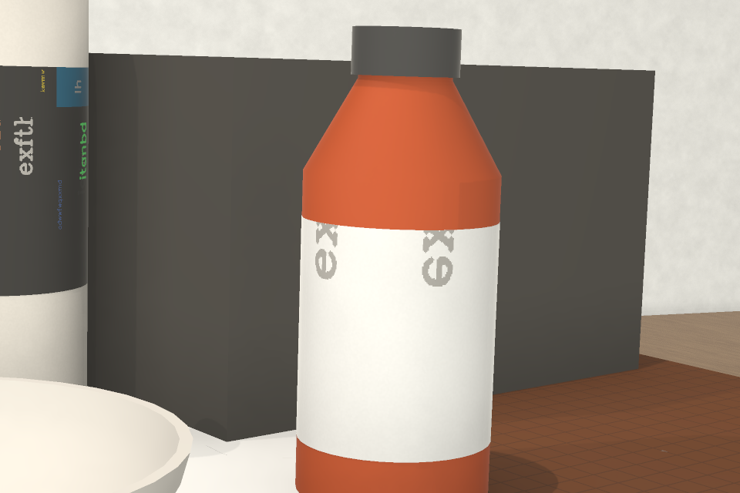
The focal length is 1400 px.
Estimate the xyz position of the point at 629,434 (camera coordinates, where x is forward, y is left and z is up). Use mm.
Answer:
(466, -86, -62)

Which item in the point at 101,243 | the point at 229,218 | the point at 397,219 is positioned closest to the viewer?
the point at 397,219

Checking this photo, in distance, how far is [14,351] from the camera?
463 millimetres

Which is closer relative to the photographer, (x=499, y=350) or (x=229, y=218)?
(x=229, y=218)

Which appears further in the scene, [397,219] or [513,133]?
[513,133]

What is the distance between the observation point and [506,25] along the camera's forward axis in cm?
440.2

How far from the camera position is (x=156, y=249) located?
1.529ft

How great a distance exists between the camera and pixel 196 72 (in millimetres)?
441

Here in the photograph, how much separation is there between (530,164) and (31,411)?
223mm

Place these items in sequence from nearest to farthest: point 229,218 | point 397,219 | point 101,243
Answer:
1. point 397,219
2. point 229,218
3. point 101,243

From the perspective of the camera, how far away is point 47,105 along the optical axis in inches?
18.07

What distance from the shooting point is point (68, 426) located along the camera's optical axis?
357 millimetres

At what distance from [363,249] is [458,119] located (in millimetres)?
44

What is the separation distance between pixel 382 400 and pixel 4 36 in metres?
0.180

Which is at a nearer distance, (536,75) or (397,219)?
(397,219)

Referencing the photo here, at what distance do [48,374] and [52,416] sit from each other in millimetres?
114

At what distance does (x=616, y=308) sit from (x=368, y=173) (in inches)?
8.64

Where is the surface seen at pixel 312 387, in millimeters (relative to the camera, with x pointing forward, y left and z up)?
(380, 16, -38)

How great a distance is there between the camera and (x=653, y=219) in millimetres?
4706

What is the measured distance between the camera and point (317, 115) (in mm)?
448

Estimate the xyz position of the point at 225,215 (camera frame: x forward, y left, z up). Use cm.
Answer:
(43.3, 4.5, 1.0)

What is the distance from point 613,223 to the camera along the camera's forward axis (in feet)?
1.795

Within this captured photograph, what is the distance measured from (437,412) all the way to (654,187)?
4428 mm
